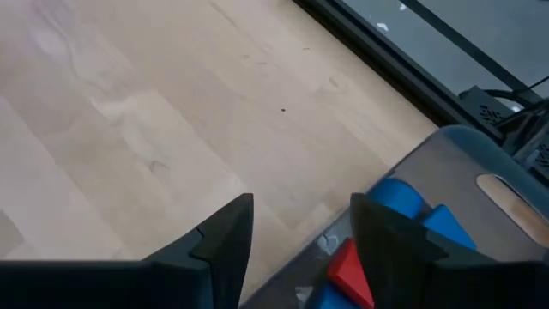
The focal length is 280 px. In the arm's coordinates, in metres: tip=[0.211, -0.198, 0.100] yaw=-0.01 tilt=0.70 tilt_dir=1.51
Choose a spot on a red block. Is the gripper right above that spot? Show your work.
Red block: at (346, 275)
Going straight down, the gripper lands at: (285, 228)
Error right in the image ≈ 0.035 m
Error up in the image ≈ -0.031 m
Image right, in the arm's axes = (cos(yaw), sin(yaw)) = (cos(-0.01), sin(-0.01)) = (1.000, -0.010)
Image up, in the arm's axes = (-sin(yaw), cos(yaw)) = (0.010, 1.000)
Move = error right × image right + error up × image up = 0.035 × (1.000, -0.010) + (-0.031) × (0.010, 1.000) = (0.035, -0.031) m
Goal = tip + move = (0.211, -0.198) + (0.035, -0.031) = (0.246, -0.229) m
Distance to move = √(0.035² + (-0.031)²) = 0.047 m
Lined up (within 0.02 m)? 0.047 ≥ 0.02, so no
